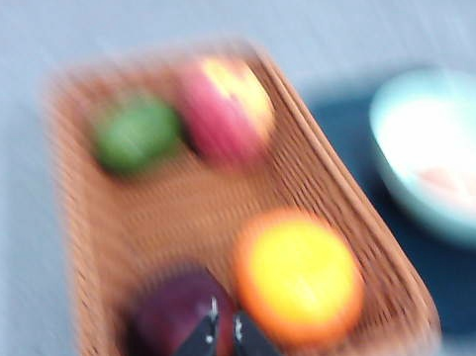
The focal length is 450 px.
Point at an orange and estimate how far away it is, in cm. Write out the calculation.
Location: (299, 279)
Opposite edges: (236, 278), (360, 278)
Apparent span = 360 − 236 = 124 px
Physical span ≈ 7.6 cm
Depth = focal length × physical span ÷ apparent span = 450 × 7.6 ÷ 124 = 27.6 cm
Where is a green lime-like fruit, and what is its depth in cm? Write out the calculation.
Location: (139, 133)
Opposite edges: (96, 156), (175, 111)
Apparent span = √((175 − 96)² + (156 − 111)²) = 91 px
Physical span ≈ 7.5 cm
Depth = focal length × physical span ÷ apparent span = 450 × 7.5 ÷ 91 = 37.1 cm
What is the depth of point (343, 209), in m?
0.320
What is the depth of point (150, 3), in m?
0.657
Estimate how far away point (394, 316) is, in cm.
27.4
